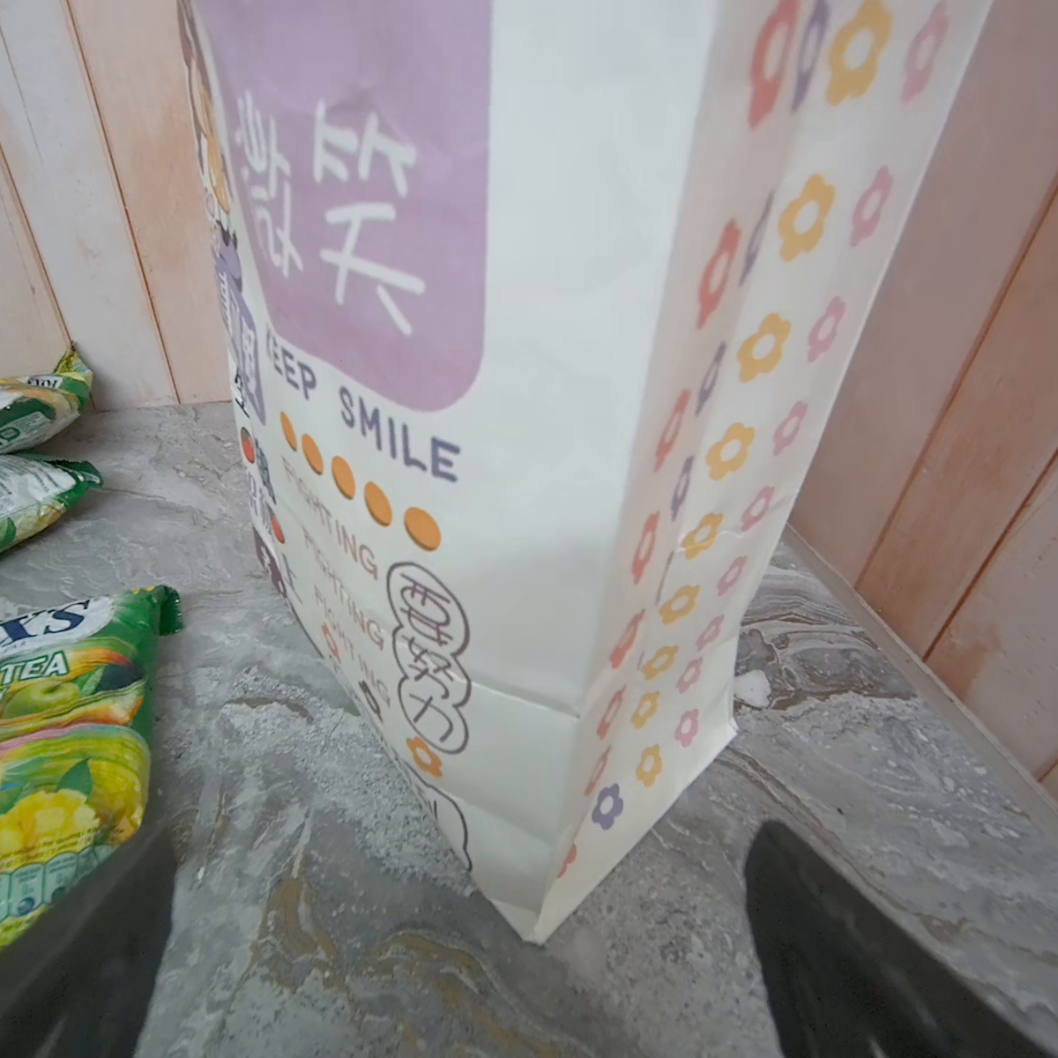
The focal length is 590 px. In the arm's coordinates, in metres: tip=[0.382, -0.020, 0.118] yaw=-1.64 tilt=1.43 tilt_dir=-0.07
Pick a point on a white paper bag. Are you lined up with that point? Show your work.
White paper bag: pixel (524, 459)
Spot straight below the gripper: below the image
Offset right in the image ≈ 0.014 m
Offset up in the image ≈ 0.041 m
Image right, in the arm's axes = (cos(yaw), sin(yaw)) = (cos(-1.64), sin(-1.64)) = (-0.069, -0.998)
Image up, in the arm's axes = (-sin(yaw), cos(yaw)) = (0.998, -0.069)
Move = offset right * image right + offset up * image up = 0.014 * (-0.069, -0.998) + 0.041 * (0.998, -0.069) = (0.040, -0.017) m
Goal = tip + move = (0.382, -0.020) + (0.040, -0.017) = (0.422, -0.037) m
Distance to move = sqrt(0.040^2 + (-0.017)^2) = 0.043 m
Lined up (within 0.02 m)? 0.043 >= 0.02, so no
